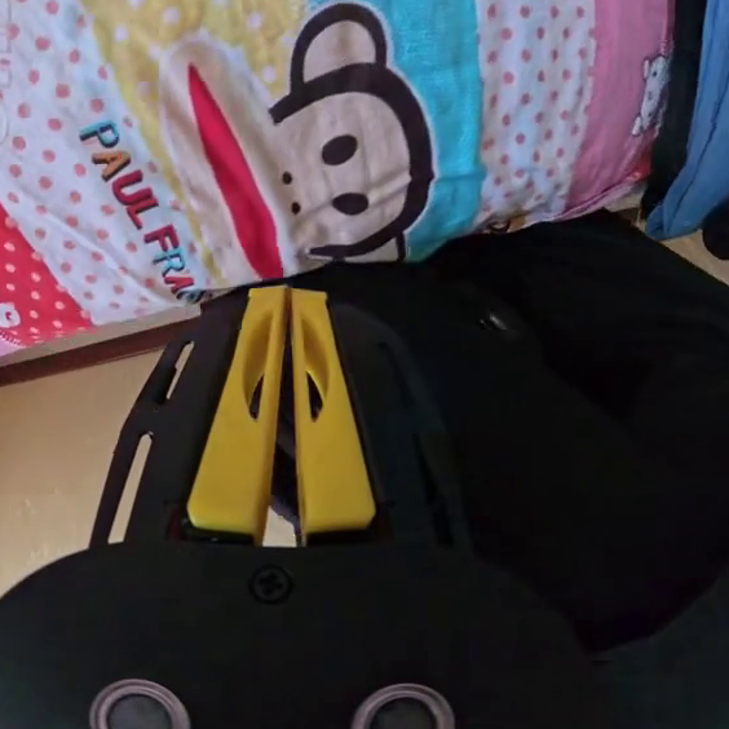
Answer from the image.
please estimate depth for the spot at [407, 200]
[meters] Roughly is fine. ~0.23 metres.
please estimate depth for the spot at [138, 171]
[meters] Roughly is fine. ~0.15 metres.
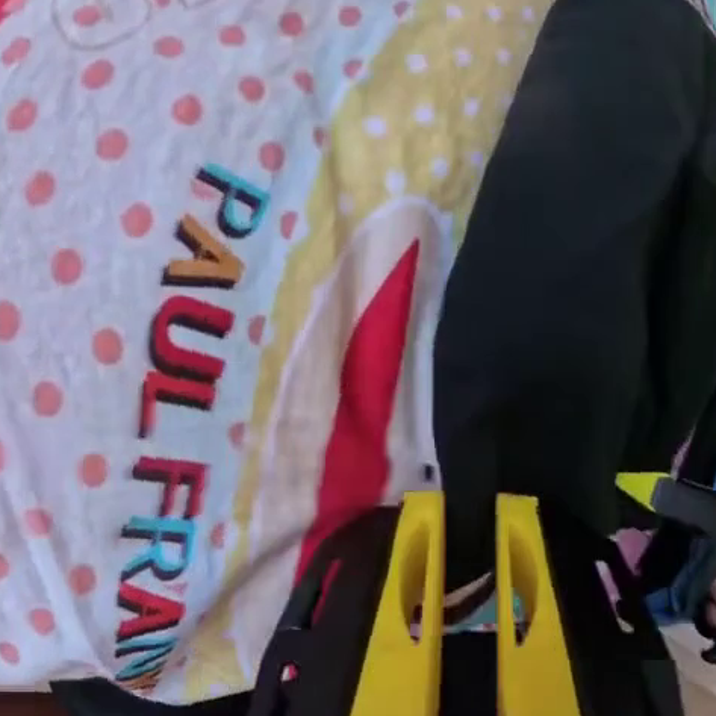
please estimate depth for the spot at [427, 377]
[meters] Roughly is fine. ~0.16 metres.
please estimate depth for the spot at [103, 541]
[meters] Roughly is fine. ~0.11 metres.
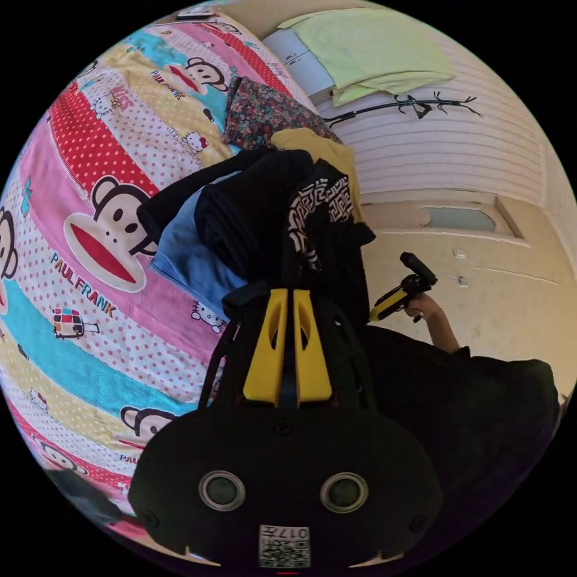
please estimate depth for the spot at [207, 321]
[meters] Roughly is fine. ~0.32 metres.
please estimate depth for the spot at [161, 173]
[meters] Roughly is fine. ~0.21 metres.
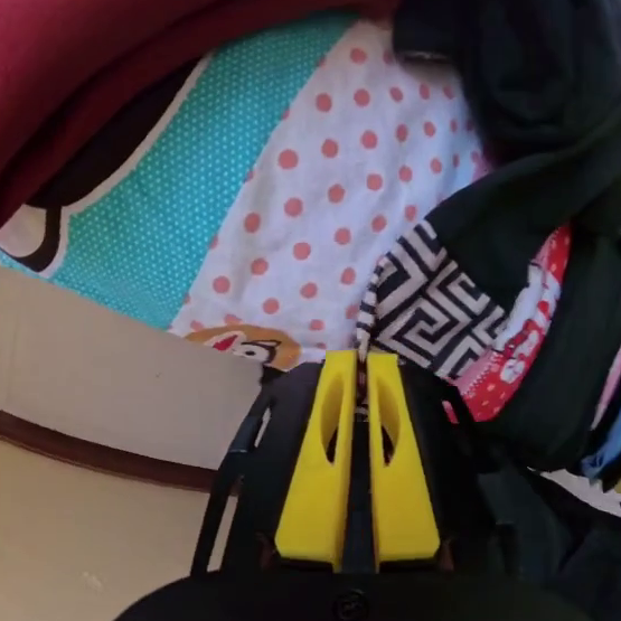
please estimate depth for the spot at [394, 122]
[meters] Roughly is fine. ~0.15 metres.
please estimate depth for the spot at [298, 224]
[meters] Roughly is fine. ~0.16 metres.
